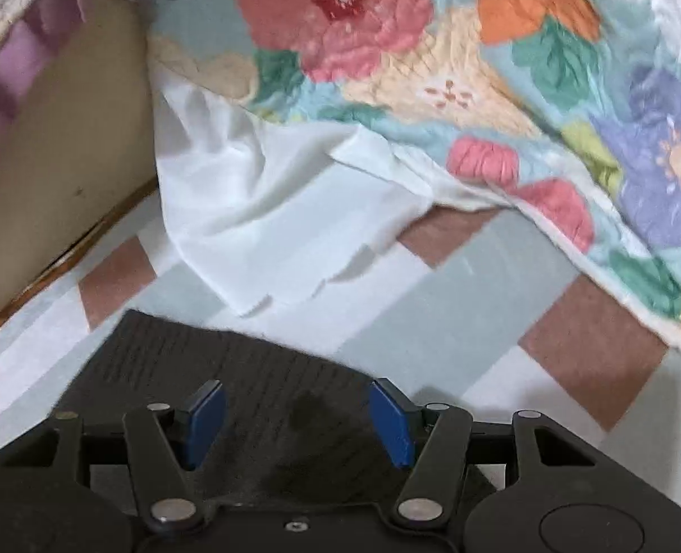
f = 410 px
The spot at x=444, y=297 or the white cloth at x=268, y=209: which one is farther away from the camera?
The white cloth at x=268, y=209.

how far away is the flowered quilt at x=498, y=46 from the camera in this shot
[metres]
Close to 0.276 m.

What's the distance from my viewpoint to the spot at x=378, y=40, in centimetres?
Looks like 31.9 cm.

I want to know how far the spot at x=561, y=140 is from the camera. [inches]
9.2 in.

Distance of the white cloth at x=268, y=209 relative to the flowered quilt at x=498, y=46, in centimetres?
Straight line: 22.1 cm.

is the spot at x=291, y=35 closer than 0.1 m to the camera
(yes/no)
No.

